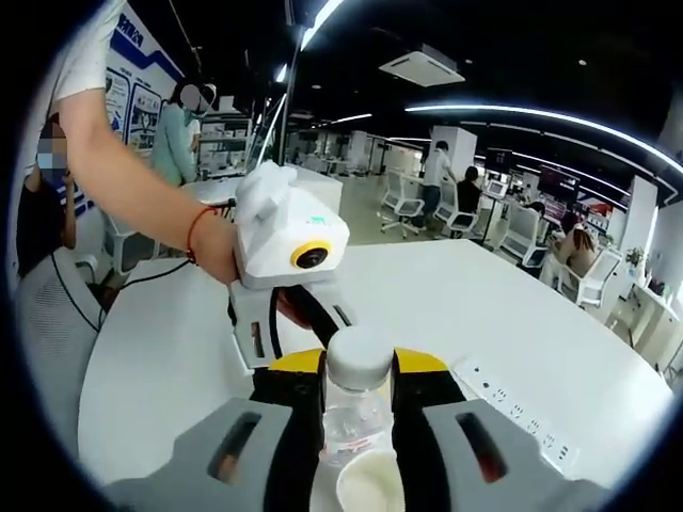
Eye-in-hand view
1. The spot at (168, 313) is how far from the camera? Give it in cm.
27.9 cm or so.
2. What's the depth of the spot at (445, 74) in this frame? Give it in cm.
It's 220.0 cm away.
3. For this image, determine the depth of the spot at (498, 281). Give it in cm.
Its depth is about 58.0 cm.
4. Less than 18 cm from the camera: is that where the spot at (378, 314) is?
No
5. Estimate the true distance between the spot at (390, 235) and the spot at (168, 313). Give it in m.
Approximately 3.072 m.
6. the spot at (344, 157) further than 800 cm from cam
No
